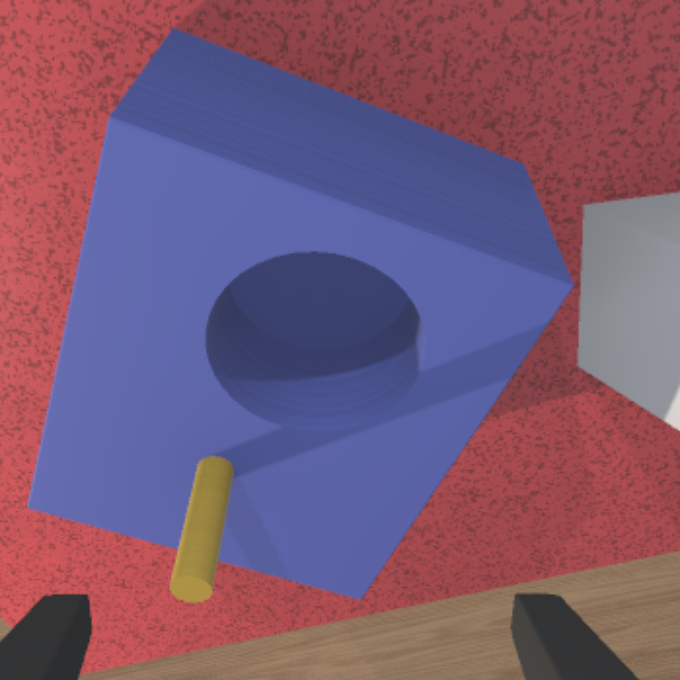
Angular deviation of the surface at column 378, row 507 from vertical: 90 degrees
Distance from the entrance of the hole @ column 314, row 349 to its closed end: 3.3 cm
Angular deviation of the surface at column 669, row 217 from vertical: 0 degrees
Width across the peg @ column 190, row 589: 0.9 cm
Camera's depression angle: 55 degrees
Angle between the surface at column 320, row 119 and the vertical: 0 degrees
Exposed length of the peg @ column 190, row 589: 3.6 cm
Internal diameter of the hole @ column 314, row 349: 4.8 cm
